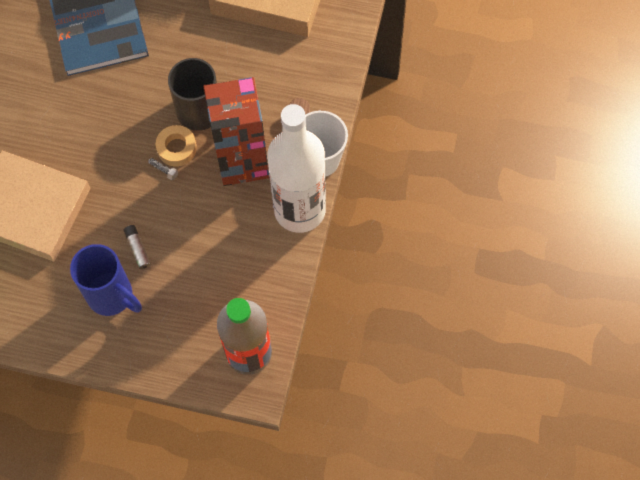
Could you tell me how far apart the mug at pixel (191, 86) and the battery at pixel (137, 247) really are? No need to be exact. ~0.3 m
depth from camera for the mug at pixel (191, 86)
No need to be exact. Looks like 1.8 m.
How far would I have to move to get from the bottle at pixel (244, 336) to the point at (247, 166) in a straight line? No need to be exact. Close to 0.3 m.
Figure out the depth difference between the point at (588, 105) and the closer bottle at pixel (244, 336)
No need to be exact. Just about 1.0 m.
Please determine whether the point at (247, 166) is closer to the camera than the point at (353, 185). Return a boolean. True
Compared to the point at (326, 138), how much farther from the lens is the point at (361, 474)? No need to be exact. That's about 0.5 m.
